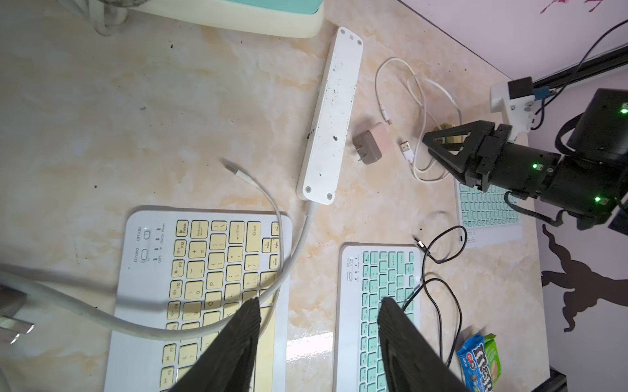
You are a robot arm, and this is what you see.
Is it point (145, 208) or point (441, 189) that's closer to the camera? Reply in plain English.
=> Point (145, 208), it seems.
Find the distance between point (524, 112) and point (540, 169). In cm, please. Reply in plain English.
=> My estimate is 7.9 cm.
Say how far point (441, 189) is from point (205, 186). In cm, please. Reply in plain English.
=> It comes to 38.2 cm.
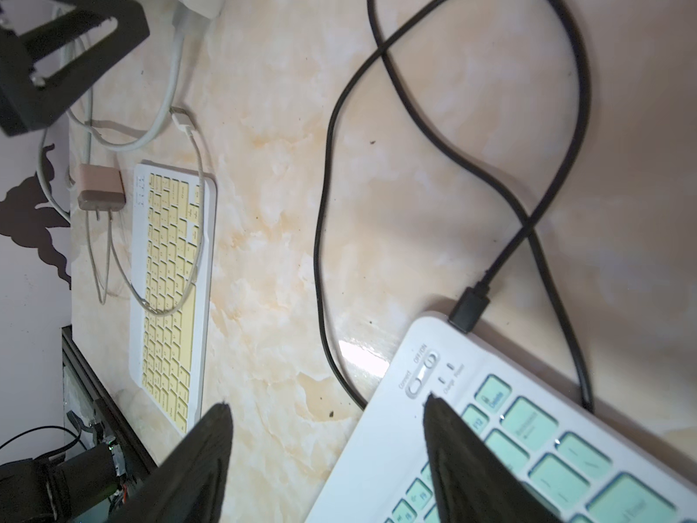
Is it point (336, 225) or point (643, 204) that's closer to the camera? Reply in plain English.
=> Point (643, 204), it seems.
Find the distance between point (336, 225) and point (221, 300). In cm, please. Reply in plain English.
=> My estimate is 13.4 cm.
Say how far point (406, 411) is from point (593, 490). In cm, please. Reply in plain English.
=> It comes to 7.1 cm.
